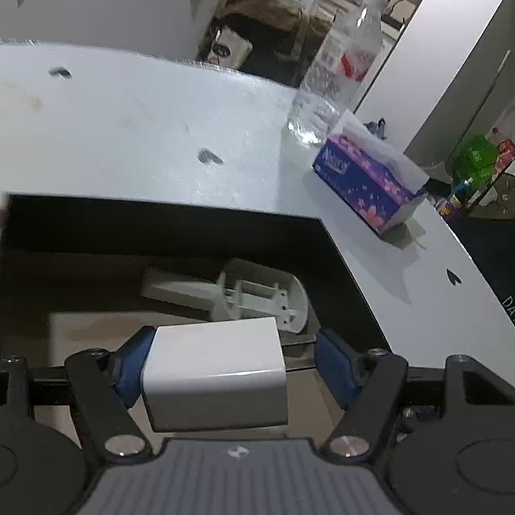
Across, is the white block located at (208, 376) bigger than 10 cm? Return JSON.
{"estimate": false}

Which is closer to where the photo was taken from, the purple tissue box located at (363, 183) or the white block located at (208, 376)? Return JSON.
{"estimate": "white block"}

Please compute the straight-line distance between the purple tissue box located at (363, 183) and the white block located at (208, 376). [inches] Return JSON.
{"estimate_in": 13.1}

